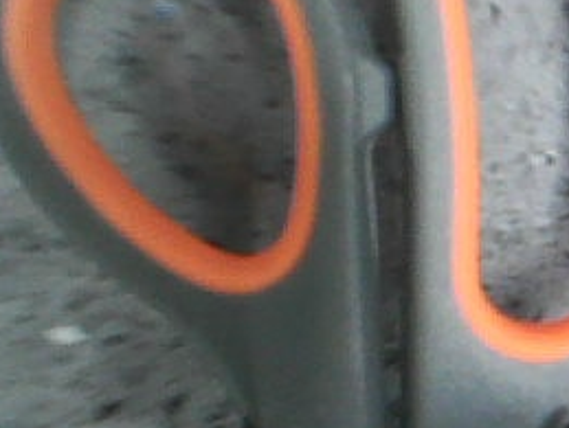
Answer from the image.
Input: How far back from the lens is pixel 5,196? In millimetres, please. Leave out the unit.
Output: 155
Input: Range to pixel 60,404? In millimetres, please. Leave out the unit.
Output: 157
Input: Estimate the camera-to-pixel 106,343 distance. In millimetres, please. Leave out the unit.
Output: 155
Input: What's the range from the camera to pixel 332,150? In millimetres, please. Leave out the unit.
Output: 119
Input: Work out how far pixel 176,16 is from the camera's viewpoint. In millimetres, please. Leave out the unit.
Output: 148
